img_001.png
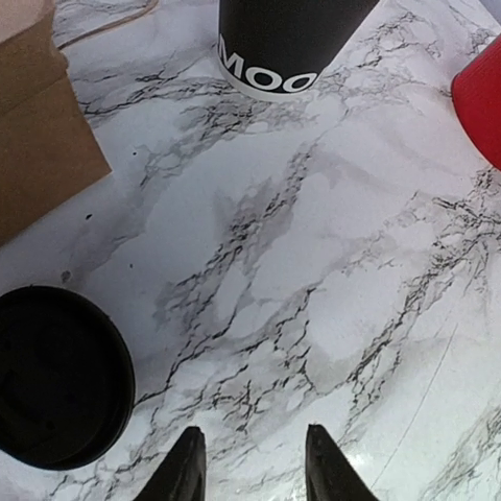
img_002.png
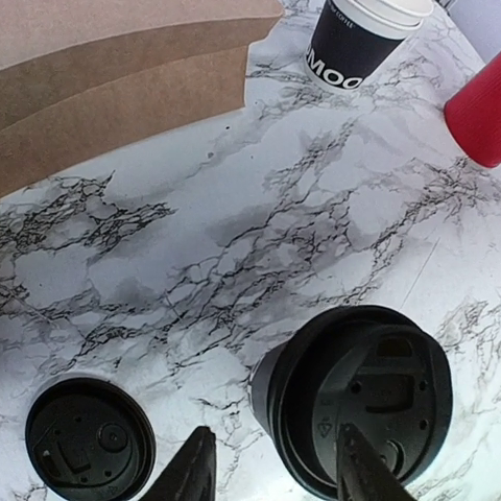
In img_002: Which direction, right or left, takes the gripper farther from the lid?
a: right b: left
a
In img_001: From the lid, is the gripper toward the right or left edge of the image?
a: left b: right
b
